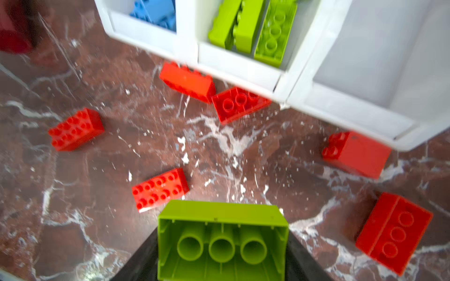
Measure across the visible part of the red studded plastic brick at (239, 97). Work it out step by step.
Real size ~ 3.4 cm
Edge pixels: (235, 87), (247, 114)
Size in the image = sqrt((247 - 235)**2 + (114 - 87)**2) = 30 px
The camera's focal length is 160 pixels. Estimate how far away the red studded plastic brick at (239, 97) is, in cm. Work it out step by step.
Distance from the camera = focal length * real size / size in the image = 160 * 3.4 / 30 = 18.1 cm
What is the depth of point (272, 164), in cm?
19.5
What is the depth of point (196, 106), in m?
0.214
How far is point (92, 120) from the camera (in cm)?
21.9
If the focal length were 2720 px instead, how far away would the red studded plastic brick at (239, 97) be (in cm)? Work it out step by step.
Distance from the camera = focal length * real size / size in the image = 2720 * 3.4 / 30 = 308.3 cm
